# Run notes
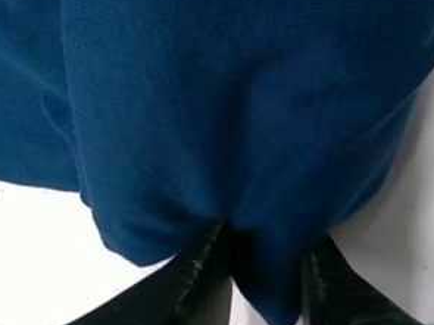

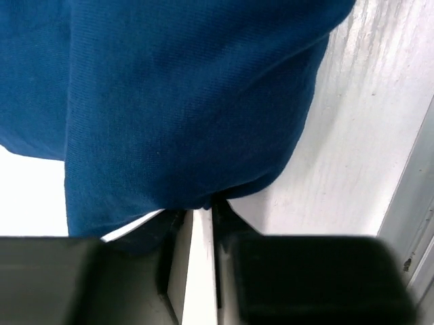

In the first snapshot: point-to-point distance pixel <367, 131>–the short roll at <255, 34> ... 3.0 cm
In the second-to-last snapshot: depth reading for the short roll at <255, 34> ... 10.8 cm
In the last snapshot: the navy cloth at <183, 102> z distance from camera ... 8.4 cm
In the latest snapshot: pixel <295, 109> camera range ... 10.2 cm
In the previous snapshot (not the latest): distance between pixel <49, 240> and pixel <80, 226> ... 1.3 cm
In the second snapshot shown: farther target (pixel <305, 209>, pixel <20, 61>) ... pixel <305, 209>
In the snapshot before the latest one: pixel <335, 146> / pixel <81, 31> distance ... 5.4 cm
